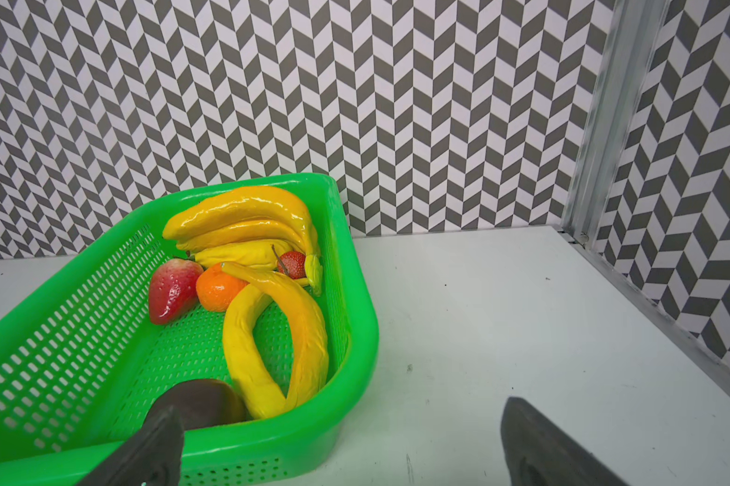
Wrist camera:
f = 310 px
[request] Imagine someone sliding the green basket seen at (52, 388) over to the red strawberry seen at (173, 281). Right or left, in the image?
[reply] Right.
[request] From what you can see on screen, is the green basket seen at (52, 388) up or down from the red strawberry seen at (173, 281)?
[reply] Down.
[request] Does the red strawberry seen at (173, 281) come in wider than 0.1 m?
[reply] Nope.
